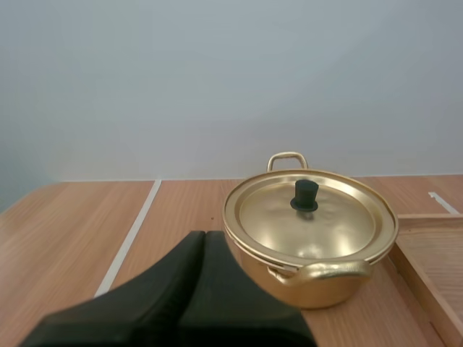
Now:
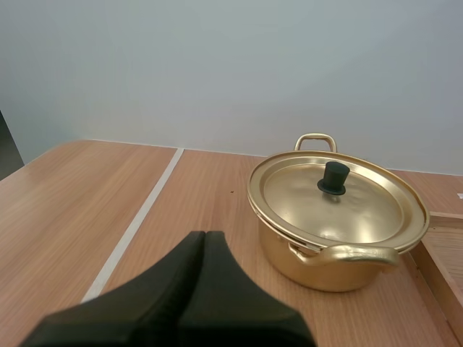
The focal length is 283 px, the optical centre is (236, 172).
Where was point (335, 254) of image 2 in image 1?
[310, 273]
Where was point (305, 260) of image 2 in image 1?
[284, 281]
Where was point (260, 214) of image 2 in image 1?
[236, 240]
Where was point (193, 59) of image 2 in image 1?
[160, 93]
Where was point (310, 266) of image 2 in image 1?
[290, 286]
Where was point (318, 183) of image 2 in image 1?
[291, 202]
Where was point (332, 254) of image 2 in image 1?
[307, 274]
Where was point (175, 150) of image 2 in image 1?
[153, 182]
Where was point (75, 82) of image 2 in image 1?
[45, 127]
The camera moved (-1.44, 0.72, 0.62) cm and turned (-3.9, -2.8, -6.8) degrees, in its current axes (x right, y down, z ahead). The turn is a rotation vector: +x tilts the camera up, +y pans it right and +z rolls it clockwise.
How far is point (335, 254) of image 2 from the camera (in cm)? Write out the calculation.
Same point in image 1: (310, 273)
Lens distortion: small
Corrected for the turn = (310, 273) rotated by (3.9, 2.8, 6.8) degrees = (312, 262)
Disparity in x = 312 - 335 = -23 px
Pixels from centre = 312 - 236 = 76 px
Depth = (focal length * move right - pixels from centre * move ahead) / disparity = (283 * (-1.44) - 76 * 0.62) / (-23) = (-407.52 - 47.12) / (-23) = -454.64 / (-23) = 19.8 cm
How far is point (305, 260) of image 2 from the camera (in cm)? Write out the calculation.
Same point in image 1: (284, 281)
Lens distortion: small
Corrected for the turn = (284, 281) rotated by (3.9, 2.8, 6.8) degrees = (285, 266)
Disparity in x = 285 - 305 = -20 px
Pixels from centre = 285 - 236 = 49 px
Depth = (focal length * move right - pixels from centre * move ahead) / disparity = (283 * (-1.44) - 49 * 0.62) / (-20) = (-407.52 - 30.38) / (-20) = -437.9 / (-20) = 21.9 cm
